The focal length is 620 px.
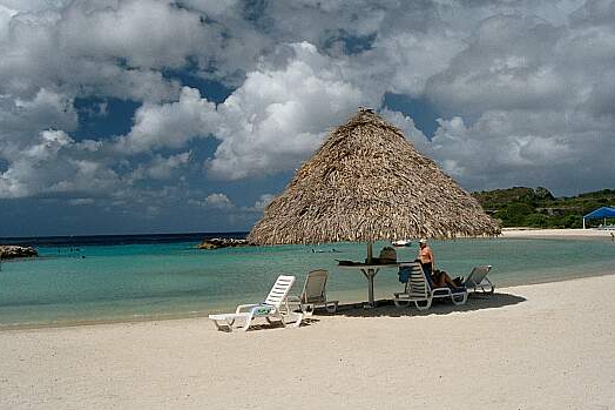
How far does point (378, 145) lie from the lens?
31.5 ft

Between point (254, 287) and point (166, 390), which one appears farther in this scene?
point (254, 287)

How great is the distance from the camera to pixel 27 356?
23.8 ft

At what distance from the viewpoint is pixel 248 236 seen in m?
9.99

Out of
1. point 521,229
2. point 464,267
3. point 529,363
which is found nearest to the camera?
point 529,363

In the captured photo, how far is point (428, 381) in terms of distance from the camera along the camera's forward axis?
5142 millimetres

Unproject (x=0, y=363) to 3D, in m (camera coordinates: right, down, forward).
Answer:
(-3.40, 1.76, 6.90)

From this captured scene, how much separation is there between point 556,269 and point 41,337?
15.2 metres

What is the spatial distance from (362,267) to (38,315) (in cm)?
687

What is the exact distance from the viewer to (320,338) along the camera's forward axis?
742cm

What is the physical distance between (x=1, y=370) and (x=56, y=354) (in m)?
0.85

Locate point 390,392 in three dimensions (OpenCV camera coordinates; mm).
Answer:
(649, 1471, 4842)

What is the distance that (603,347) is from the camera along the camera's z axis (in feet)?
20.5

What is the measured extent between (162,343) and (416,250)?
3627cm

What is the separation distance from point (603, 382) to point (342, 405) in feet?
6.94

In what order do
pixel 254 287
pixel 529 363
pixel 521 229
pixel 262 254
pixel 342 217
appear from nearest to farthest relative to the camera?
pixel 529 363 → pixel 342 217 → pixel 254 287 → pixel 262 254 → pixel 521 229

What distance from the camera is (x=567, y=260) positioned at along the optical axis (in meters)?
23.2

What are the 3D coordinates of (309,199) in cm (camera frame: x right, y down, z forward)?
(3, -9, 914)

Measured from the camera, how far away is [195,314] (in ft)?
37.0

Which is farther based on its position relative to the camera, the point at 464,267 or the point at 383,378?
the point at 464,267

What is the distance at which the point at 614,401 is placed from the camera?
172 inches

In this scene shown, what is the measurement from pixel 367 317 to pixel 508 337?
2.54 meters

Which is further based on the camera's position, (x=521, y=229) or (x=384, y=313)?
(x=521, y=229)
